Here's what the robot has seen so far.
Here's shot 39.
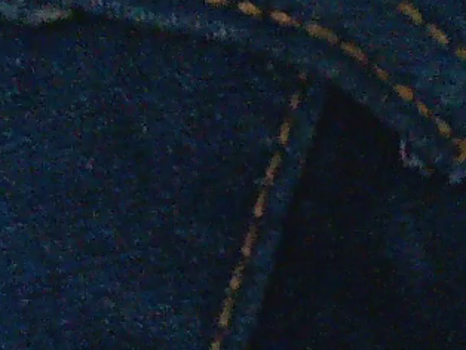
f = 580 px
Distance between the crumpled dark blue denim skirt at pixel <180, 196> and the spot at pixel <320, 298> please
About 0.8 in.

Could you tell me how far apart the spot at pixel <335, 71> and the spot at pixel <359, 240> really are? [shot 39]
About 0.7 in.

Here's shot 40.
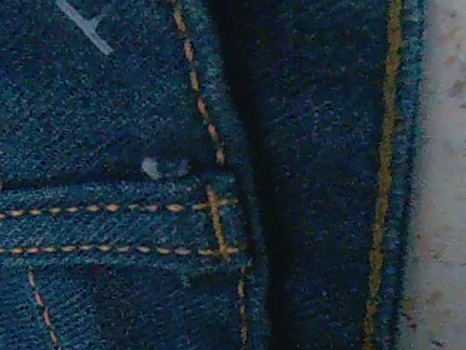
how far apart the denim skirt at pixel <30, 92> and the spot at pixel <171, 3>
About 1.0 in.

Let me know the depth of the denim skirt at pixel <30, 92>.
About 3.2 in.

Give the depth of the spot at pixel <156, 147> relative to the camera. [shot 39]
About 2.5 in.

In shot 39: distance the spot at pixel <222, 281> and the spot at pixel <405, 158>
About 1.0 in.

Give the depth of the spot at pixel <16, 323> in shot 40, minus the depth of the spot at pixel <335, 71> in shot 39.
1.4 in.

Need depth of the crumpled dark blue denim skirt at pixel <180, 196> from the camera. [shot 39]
About 2.5 in.

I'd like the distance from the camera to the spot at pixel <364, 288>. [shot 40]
About 3.0 in.

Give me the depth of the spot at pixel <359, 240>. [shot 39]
About 2.6 in.

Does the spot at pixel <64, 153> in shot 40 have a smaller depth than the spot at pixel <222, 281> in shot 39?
No.

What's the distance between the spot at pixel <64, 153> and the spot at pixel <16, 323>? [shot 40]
About 1.4 in.

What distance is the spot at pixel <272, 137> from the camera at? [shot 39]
About 2.5 in.

